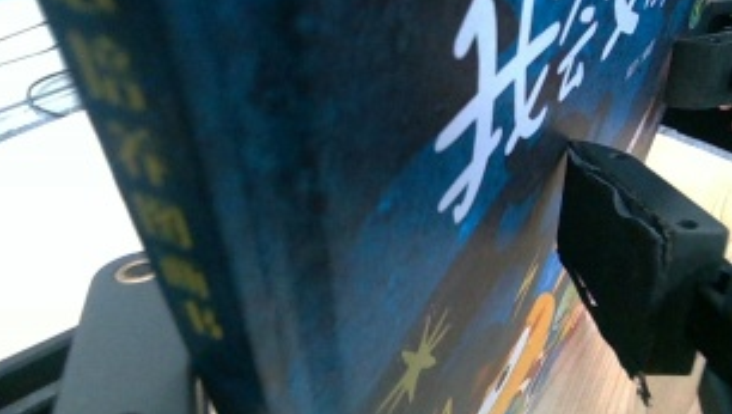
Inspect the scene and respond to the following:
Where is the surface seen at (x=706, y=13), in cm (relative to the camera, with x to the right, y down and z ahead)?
(13.8, -7.9, 19.8)

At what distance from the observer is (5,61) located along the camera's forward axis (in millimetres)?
1863

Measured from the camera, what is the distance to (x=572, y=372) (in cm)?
28.1

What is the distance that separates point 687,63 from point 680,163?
0.946 feet

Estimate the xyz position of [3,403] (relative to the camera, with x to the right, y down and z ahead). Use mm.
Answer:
(-43, 23, 65)

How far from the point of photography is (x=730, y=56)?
6.29 inches

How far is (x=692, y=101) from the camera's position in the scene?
6.70 inches

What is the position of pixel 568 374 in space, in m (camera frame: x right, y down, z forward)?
(0.111, 0.092, 0.280)

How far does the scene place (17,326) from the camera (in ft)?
1.025

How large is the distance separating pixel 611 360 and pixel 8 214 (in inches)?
16.17

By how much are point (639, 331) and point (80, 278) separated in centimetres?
34.2

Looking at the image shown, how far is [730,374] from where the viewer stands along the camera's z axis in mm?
70

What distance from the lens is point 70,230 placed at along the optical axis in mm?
370

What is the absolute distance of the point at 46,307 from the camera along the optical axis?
1.058 feet

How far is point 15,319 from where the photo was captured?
31.6 cm

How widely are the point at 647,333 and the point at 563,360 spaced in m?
0.229
